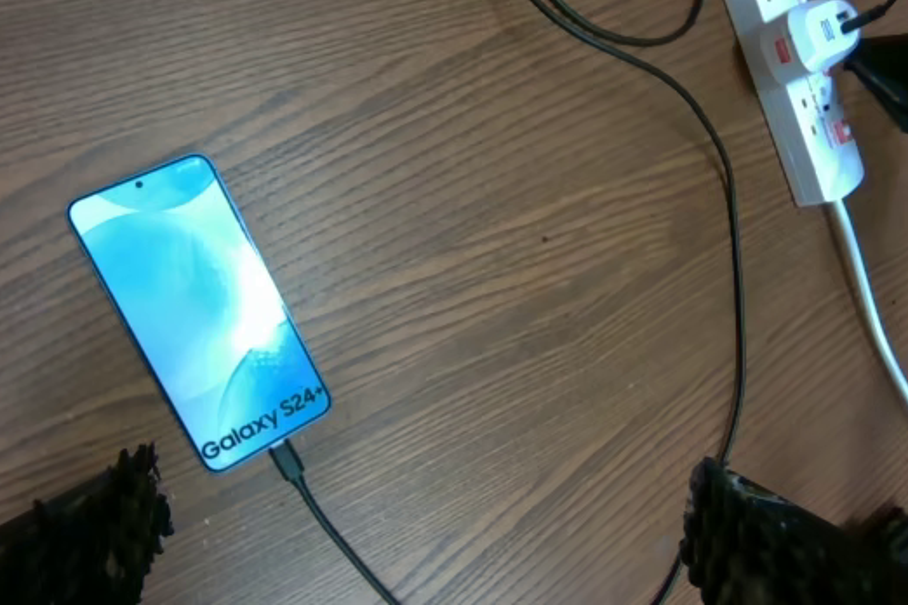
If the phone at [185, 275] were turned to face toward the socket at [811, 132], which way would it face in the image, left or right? right
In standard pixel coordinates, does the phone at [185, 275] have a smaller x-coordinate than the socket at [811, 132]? yes
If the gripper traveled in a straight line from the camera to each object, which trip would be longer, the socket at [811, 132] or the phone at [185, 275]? the socket
